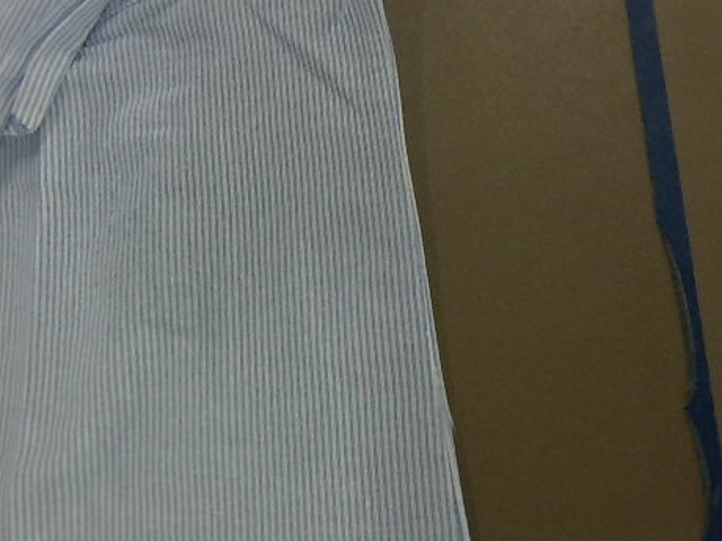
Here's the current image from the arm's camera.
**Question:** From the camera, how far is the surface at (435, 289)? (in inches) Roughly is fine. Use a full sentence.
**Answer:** The distance between the lens and the surface at (435, 289) is 10 inches.

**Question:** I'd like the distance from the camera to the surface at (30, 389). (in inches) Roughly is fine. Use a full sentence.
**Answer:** The distance from the camera to the surface at (30, 389) is 11 inches.

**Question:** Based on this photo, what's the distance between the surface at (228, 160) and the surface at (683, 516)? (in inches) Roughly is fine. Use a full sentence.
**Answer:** From the surface at (228, 160) to the surface at (683, 516) it is 8 inches.

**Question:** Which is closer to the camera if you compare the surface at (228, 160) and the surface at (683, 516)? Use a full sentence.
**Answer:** Between the surface at (228, 160) and the surface at (683, 516), the one that comes first in depth is the surface at (683, 516).

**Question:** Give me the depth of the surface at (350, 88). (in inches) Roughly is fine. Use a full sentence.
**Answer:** The surface at (350, 88) appears at a camera distance of 11 inches.

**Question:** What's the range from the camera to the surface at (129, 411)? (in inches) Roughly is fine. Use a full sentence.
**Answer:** The depth of the surface at (129, 411) is 10 inches.

